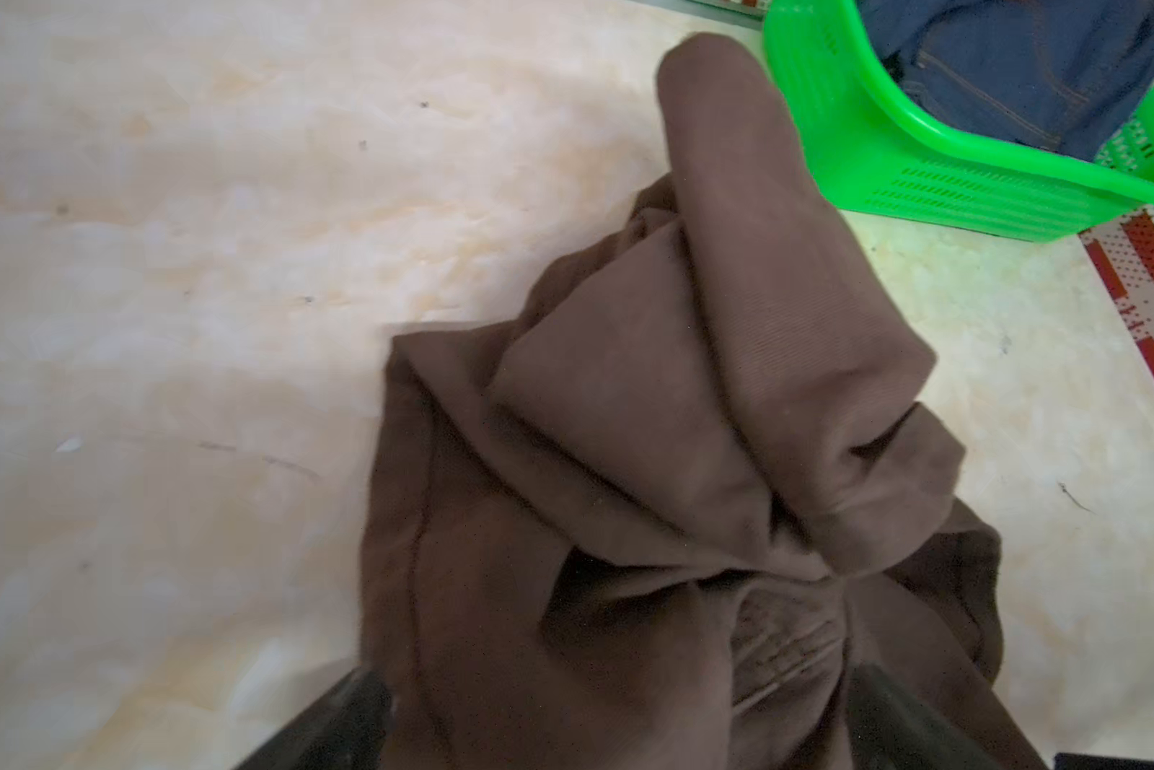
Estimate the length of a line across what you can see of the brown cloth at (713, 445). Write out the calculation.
Physical size ≈ 24.0 cm
Edge pixels: (379, 445), (959, 445)
Size in the image = 959 − 379 = 580 px
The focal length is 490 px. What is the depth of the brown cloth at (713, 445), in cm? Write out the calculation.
Distance from the camera = focal length × physical size / size in the image = 490 × 24.0 / 580 = 20.3 cm
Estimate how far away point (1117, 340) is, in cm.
47.2
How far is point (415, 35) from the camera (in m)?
0.306
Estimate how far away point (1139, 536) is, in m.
0.386
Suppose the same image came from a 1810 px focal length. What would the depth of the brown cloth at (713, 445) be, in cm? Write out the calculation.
Distance from the camera = focal length × physical size / size in the image = 1810 × 24.0 / 580 = 74.9 cm
